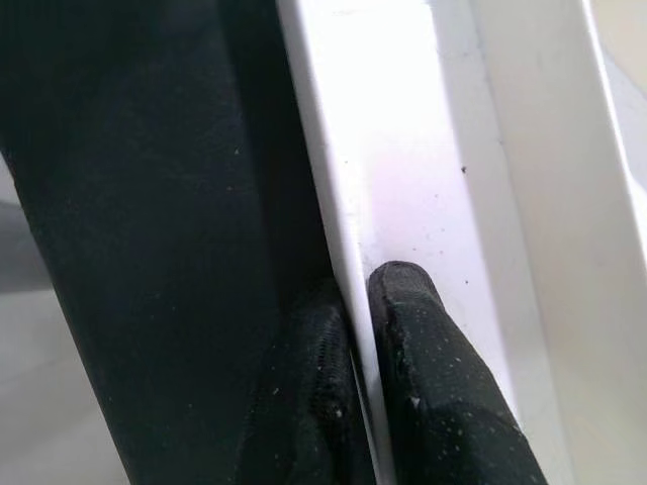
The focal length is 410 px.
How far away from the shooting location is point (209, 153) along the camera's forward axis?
0.376 feet

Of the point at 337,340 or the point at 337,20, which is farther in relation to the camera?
the point at 337,20

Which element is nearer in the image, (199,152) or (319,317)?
(319,317)

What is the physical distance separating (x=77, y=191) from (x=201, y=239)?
39mm

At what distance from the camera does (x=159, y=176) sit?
4.51 inches

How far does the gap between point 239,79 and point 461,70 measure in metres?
0.068

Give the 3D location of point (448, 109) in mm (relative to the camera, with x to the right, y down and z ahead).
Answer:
(38, -39, 124)

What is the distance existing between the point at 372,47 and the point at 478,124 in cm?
4.0

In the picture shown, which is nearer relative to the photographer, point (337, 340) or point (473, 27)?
point (337, 340)

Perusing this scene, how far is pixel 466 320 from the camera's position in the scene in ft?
0.386

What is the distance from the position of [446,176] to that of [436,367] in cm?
7.4

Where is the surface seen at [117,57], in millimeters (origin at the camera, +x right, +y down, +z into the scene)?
(-59, -51, 115)

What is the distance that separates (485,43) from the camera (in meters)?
0.129

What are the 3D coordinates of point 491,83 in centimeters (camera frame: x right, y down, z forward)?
(5.3, -4.9, 12.9)

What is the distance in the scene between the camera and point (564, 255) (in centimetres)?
11.6

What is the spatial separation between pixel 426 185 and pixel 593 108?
0.147 ft

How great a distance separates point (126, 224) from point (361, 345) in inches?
3.02

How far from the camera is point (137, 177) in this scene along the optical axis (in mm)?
114

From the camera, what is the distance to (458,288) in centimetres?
11.7

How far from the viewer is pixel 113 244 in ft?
0.373

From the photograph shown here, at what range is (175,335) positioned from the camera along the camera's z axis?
11.2 centimetres
